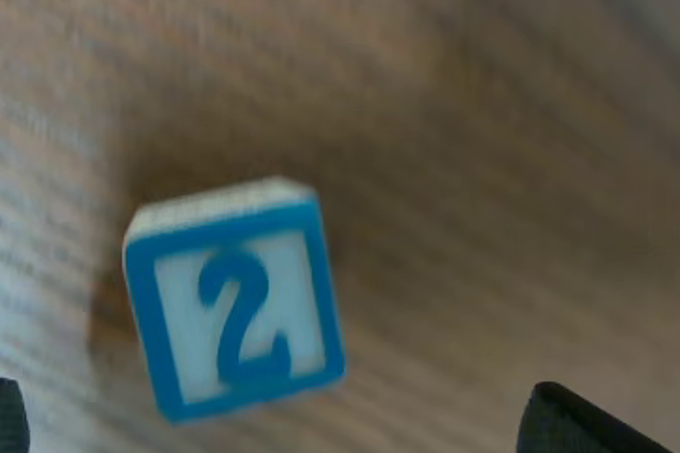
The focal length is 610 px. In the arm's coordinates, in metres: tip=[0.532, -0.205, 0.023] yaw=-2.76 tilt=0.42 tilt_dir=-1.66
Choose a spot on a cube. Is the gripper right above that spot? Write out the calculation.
Cube: at (228, 262)
Going straight down, the gripper lands at: (261, 415)
Error right in the picture: about -0.005 m
Error up in the picture: about 0.025 m
Picture right, in the arm's axes = (cos(yaw), sin(yaw)) = (cos(-2.76), sin(-2.76)) = (-0.928, -0.372)
Picture up, in the arm's axes = (-sin(yaw), cos(yaw)) = (0.372, -0.928)
Move = error right * picture right + error up * picture up = -0.005 * (-0.928, -0.372) + 0.025 * (0.372, -0.928) = (0.014, -0.021) m
Target = tip + move = (0.532, -0.205) + (0.014, -0.021) = (0.546, -0.226) m
Distance to move = sqrt(0.014^2 + (-0.021)^2) = 0.025 m
Lined up (within 0.02 m)? 0.025 >= 0.02, so no
